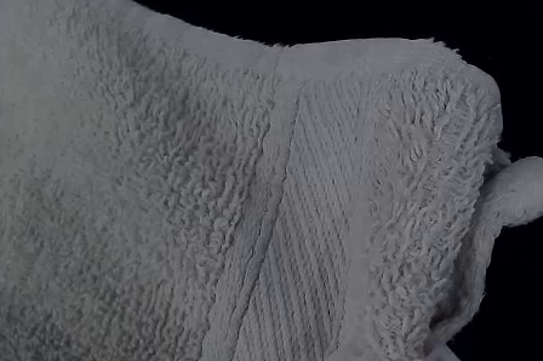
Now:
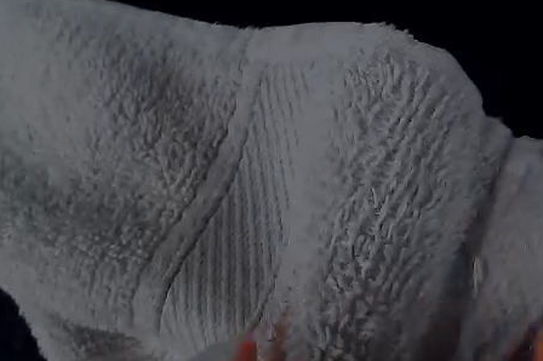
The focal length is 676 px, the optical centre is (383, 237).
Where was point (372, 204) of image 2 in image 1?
moved
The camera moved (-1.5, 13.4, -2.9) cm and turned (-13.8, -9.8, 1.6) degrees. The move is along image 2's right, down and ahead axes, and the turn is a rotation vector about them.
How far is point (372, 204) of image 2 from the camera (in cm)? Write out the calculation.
Same point in image 1: it moved, so can't triangulate
Depth ≈ 12.7 cm
